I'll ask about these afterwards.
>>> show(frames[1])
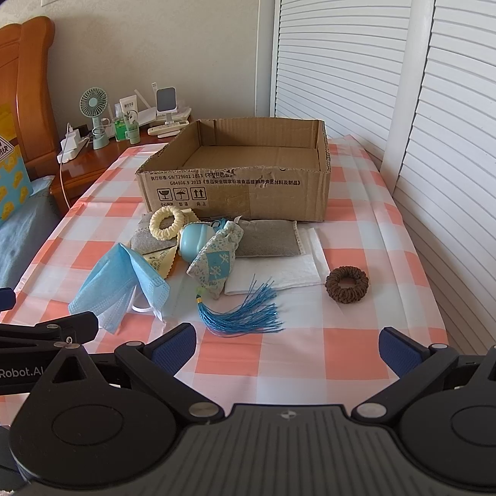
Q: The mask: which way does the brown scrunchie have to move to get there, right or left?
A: left
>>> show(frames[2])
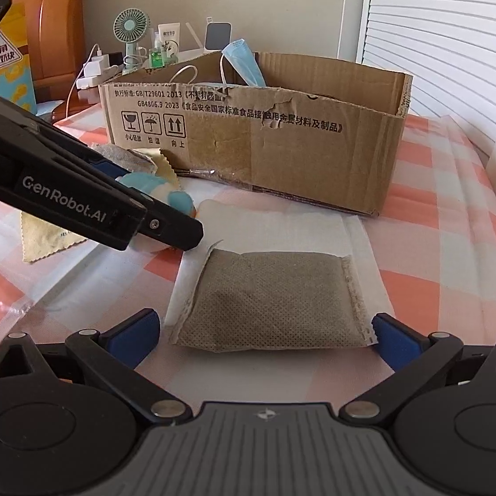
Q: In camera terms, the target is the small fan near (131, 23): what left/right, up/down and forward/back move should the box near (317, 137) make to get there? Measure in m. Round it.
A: 0.40 m to the left; 0.52 m up; 0.50 m forward
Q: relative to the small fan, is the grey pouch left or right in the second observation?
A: right
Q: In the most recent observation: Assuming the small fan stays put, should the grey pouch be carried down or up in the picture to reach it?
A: up
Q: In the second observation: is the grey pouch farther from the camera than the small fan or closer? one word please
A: closer
